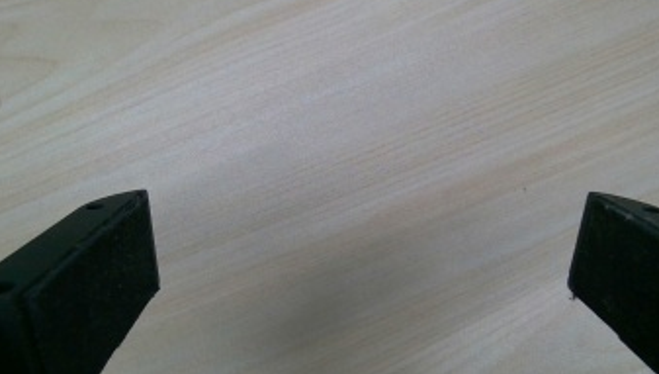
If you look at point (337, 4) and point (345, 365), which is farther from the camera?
point (337, 4)

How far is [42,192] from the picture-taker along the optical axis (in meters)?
0.156

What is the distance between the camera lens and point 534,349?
14.2 cm

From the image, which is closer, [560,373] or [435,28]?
[560,373]

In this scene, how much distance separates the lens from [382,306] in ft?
0.478

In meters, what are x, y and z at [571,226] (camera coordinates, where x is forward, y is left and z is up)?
(0.150, -0.087, -0.014)

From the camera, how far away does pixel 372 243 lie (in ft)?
0.493

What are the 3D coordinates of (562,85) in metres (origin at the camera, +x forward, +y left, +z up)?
(0.161, -0.088, 0.039)

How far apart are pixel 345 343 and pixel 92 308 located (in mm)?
91

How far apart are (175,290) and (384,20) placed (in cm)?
12.8

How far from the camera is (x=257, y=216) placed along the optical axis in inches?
6.02

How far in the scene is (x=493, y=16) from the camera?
0.167m

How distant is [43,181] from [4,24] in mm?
67

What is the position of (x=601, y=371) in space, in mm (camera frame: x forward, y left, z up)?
(140, -93, -63)

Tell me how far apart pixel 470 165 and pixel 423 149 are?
18 mm

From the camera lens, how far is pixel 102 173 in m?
0.157

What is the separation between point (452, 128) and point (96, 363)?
0.133 metres

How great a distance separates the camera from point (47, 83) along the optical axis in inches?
6.48

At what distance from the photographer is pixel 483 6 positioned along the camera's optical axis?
0.168 metres

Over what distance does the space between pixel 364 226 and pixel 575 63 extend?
0.338ft
